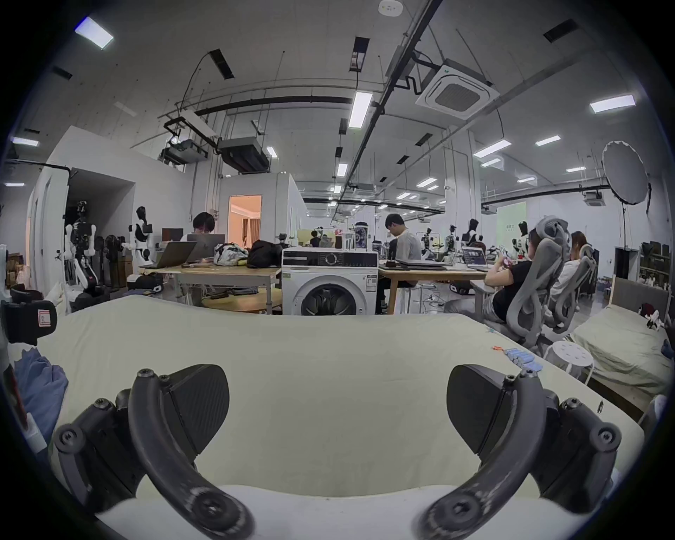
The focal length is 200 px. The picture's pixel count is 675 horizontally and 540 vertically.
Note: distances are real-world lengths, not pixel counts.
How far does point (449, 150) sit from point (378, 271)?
674.0cm

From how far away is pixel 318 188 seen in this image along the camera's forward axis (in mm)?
8032

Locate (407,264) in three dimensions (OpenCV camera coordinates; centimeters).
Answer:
(46.8, -3.8, 127.8)

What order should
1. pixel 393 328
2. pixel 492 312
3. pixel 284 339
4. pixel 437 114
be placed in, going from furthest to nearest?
pixel 437 114 > pixel 492 312 > pixel 393 328 > pixel 284 339

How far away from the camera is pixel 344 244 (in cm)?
129.7

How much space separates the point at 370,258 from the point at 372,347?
0.684m

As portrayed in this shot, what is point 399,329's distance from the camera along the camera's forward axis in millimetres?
748

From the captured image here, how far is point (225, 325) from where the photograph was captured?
706 mm

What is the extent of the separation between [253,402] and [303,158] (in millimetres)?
9079

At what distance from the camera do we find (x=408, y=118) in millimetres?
4957

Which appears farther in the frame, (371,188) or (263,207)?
(371,188)

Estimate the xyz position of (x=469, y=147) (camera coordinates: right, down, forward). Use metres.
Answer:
(4.568, -4.234, 5.037)

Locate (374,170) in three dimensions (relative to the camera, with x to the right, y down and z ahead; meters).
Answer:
(1.667, -4.460, 8.152)

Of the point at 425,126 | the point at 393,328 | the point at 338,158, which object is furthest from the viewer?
the point at 338,158

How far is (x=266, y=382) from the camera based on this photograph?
403 millimetres

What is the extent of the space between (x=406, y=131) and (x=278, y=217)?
18.025 feet

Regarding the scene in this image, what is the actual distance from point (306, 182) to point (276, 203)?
2.749 m

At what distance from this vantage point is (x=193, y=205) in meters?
4.711

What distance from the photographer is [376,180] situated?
828.5 centimetres

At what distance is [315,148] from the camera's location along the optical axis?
7.365 metres

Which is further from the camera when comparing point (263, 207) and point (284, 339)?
point (263, 207)

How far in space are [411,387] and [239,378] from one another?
0.411m

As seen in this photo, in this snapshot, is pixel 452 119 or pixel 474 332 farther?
pixel 452 119
